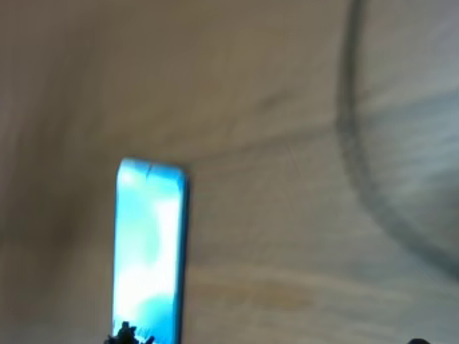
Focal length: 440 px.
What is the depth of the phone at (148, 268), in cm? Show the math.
Real span: about 14.9 cm
Edge pixels: (145, 338), (153, 163)
Span in pixels = sqrt((153 - 145)^2 + (338 - 163)^2) = 175 px
Depth = focal length * real span / span in pixels = 440 * 14.9 / 175 = 37.5 cm
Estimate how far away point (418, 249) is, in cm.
26.4
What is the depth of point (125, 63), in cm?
36.5
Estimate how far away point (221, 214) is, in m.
0.331
